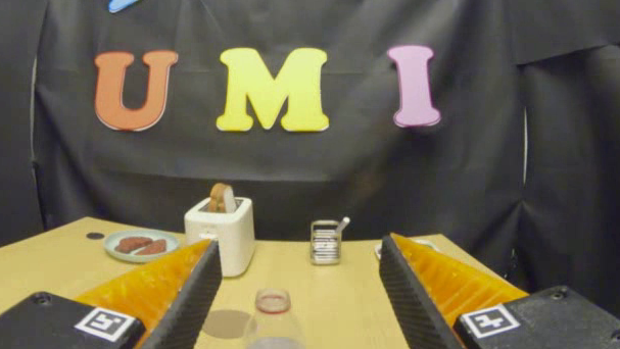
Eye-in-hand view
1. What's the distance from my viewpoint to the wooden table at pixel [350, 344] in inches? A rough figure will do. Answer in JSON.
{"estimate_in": 17}
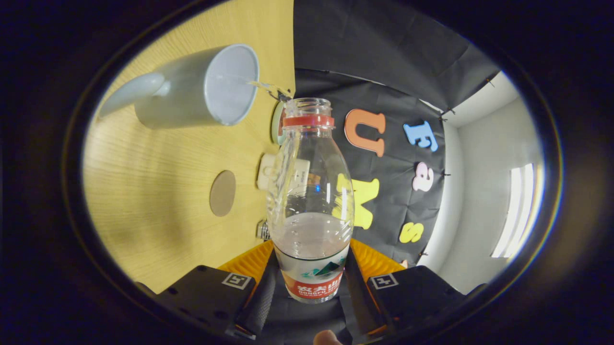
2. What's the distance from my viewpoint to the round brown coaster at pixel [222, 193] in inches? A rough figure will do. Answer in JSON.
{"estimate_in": 11}
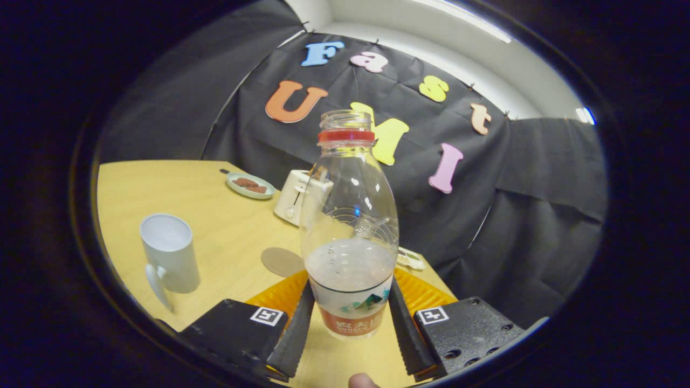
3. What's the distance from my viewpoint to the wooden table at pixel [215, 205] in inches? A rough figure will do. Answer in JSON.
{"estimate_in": 15}
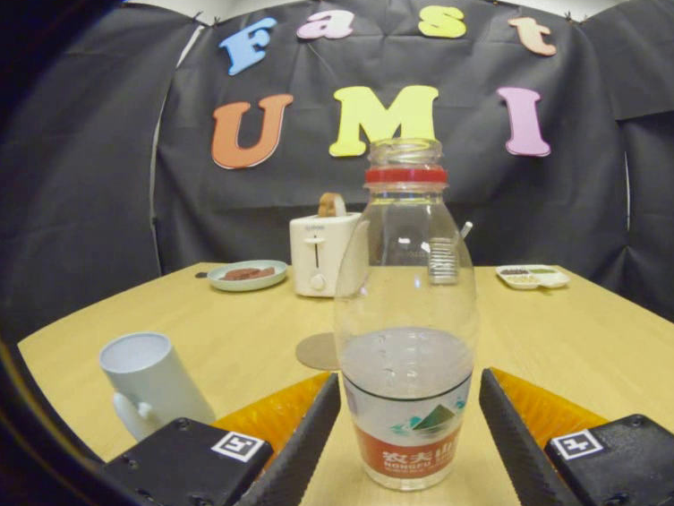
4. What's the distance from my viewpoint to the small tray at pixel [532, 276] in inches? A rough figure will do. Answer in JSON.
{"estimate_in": 18}
